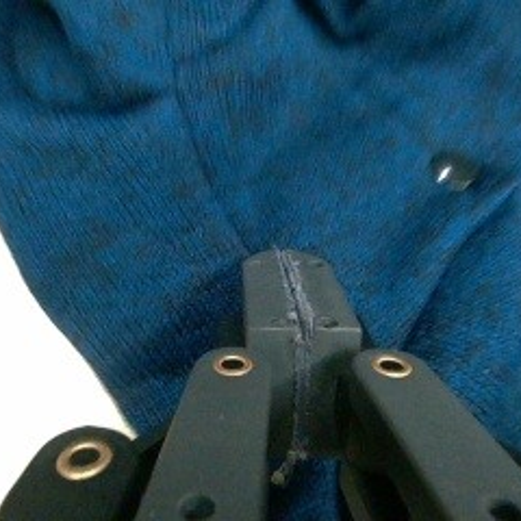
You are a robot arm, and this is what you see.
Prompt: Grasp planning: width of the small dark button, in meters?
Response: 0.012 m

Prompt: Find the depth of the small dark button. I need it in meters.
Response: 0.131 m

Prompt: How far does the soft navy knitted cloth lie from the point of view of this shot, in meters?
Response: 0.121 m

